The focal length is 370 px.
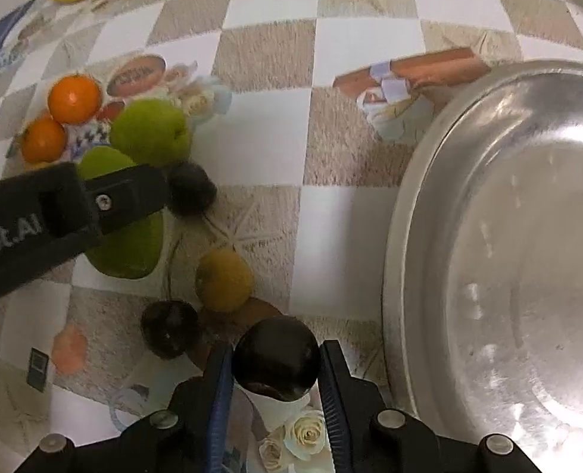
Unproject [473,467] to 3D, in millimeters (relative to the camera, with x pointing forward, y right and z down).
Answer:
(63, 42, 51)

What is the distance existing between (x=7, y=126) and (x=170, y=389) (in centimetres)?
30.6

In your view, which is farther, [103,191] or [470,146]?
[470,146]

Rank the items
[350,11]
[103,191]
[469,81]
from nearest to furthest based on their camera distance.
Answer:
[103,191] → [469,81] → [350,11]

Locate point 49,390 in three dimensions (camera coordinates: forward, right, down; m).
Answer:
(0.168, -0.144, 0.090)

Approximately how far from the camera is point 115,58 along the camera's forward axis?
24.7 cm

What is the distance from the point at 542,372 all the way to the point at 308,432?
108 millimetres

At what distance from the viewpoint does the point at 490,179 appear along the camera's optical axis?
0.503 feet

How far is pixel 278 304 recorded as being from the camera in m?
0.160

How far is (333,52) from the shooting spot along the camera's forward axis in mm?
198

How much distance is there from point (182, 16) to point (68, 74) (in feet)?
0.383

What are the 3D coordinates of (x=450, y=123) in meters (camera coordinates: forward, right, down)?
(0.135, 0.066, -0.047)

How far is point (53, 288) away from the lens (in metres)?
0.191

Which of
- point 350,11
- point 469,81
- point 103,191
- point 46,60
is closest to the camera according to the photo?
point 103,191

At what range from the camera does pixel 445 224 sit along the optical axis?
146 millimetres

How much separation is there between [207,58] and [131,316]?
0.557 ft

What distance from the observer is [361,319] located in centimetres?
15.1

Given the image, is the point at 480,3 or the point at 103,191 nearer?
the point at 103,191

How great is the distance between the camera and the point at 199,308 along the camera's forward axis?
16.7 cm

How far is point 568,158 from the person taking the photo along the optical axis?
0.487ft

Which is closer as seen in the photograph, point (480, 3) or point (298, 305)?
point (298, 305)

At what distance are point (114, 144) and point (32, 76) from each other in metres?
0.228

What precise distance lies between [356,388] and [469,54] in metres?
0.197
